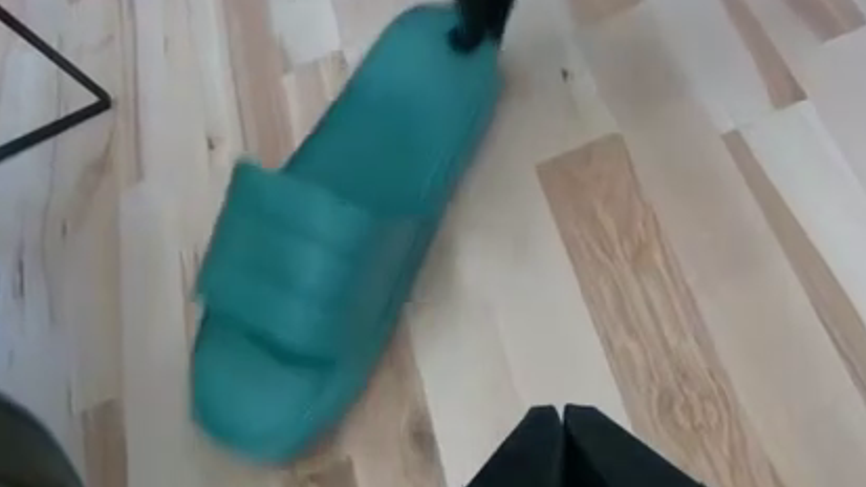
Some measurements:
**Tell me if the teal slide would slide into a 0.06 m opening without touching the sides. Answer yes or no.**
no

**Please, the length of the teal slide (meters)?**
0.249

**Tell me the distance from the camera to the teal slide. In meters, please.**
0.284

